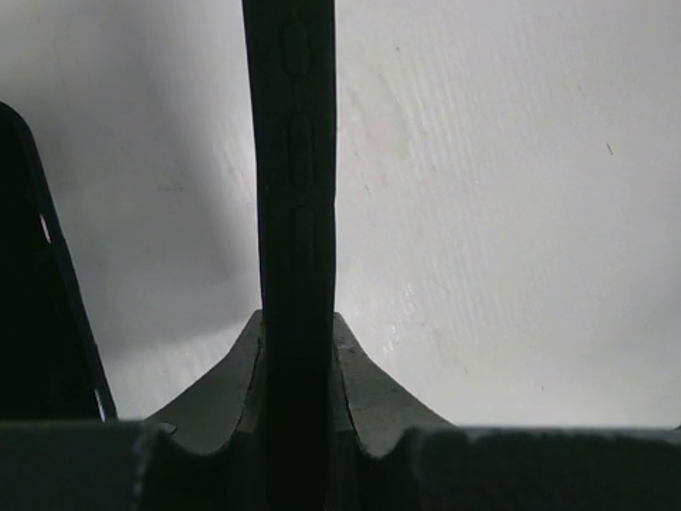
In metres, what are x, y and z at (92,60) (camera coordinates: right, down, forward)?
(-0.081, -0.064, 0.178)

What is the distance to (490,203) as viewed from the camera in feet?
0.82

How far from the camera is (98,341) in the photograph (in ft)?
0.61

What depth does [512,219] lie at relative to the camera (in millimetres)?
257

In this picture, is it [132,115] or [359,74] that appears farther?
[359,74]

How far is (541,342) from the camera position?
27.1 cm

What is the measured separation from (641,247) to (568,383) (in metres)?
0.08

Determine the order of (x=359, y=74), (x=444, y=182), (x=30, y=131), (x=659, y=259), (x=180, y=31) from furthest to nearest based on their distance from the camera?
(x=659, y=259) > (x=444, y=182) > (x=359, y=74) > (x=180, y=31) > (x=30, y=131)

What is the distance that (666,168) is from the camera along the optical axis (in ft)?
0.97

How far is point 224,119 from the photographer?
19.8 centimetres

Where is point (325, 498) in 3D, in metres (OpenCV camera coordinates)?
(-0.003, 0.050, 0.114)

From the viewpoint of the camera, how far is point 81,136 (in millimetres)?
178

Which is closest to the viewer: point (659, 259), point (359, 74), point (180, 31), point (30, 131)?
point (30, 131)

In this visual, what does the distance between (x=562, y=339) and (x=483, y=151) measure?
102 mm

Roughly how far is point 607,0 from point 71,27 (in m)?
0.24

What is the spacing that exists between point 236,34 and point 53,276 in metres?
0.10

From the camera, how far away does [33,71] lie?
17.0 cm

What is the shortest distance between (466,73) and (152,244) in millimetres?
148

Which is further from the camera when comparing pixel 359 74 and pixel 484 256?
pixel 484 256

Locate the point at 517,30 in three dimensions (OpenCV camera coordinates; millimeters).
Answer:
(77, -99, 249)

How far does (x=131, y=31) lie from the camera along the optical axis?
0.597 ft

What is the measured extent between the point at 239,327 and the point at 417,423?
0.14m

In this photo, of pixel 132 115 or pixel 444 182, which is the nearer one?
pixel 132 115
